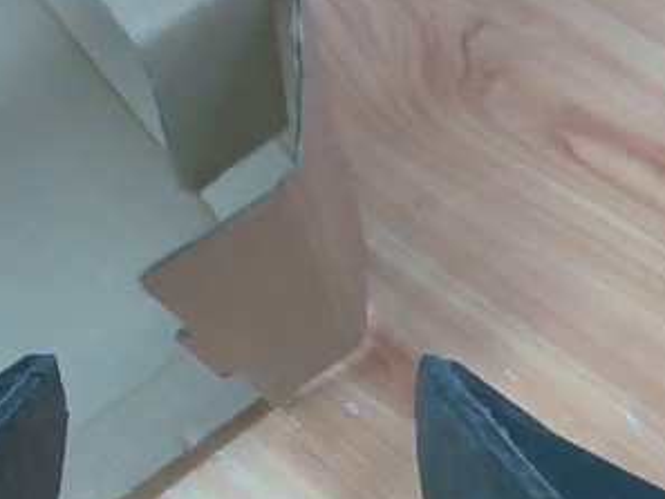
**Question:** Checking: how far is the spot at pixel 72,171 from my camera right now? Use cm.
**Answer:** Around 29.6 cm

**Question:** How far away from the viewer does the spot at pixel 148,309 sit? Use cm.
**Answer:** Around 27.9 cm

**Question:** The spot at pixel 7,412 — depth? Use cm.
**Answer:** Around 11.3 cm

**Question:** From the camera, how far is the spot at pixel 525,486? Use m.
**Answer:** Around 0.094 m

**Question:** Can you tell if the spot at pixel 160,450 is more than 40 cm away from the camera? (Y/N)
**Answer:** N

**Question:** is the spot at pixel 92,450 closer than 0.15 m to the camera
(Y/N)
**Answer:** N

